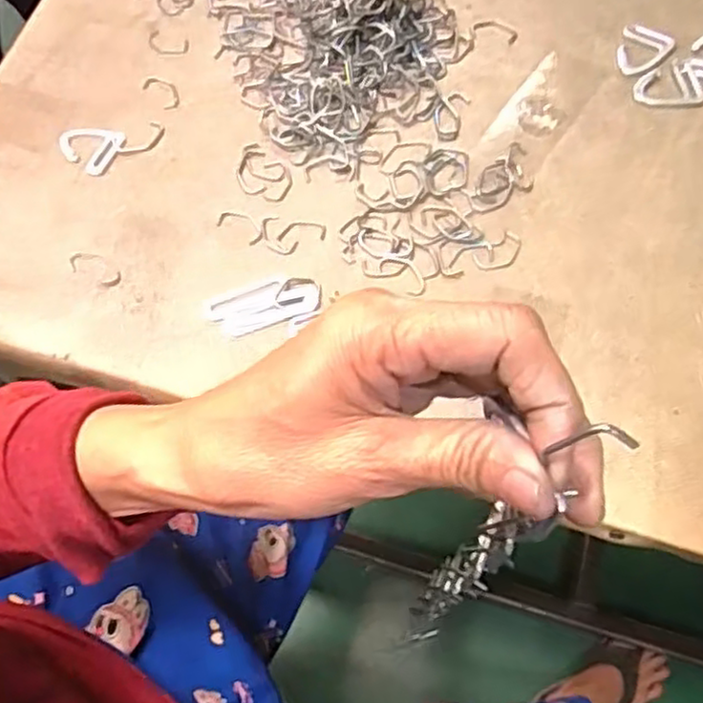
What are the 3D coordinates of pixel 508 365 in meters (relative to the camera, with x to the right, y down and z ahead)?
(0.038, 0.003, 0.171)

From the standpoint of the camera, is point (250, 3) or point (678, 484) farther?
point (250, 3)

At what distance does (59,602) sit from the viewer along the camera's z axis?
0.425 m

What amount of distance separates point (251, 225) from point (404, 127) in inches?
4.94

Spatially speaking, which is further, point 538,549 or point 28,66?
point 538,549

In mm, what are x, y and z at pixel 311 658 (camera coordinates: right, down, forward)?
(-61, 473, 1078)

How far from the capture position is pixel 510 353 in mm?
169

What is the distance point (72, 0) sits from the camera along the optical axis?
21.39 inches

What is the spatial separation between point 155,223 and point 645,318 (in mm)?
311

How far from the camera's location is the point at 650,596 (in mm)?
980

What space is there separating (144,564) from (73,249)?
0.209m

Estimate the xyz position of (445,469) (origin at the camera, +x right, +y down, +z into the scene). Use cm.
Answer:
(2.5, 3.1, 18.3)

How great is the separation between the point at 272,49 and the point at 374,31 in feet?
0.246

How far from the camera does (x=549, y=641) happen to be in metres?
1.077

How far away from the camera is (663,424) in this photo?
0.385 meters

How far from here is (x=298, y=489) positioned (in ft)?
0.624

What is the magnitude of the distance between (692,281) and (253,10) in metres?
0.369

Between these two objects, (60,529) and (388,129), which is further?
(388,129)

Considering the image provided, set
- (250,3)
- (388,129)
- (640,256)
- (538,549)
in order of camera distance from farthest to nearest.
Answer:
(538,549)
(250,3)
(388,129)
(640,256)

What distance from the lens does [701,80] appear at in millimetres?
480

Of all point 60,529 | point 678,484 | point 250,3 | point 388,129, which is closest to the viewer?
point 60,529

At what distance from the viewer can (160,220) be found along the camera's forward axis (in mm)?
458

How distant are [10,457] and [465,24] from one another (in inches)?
17.17
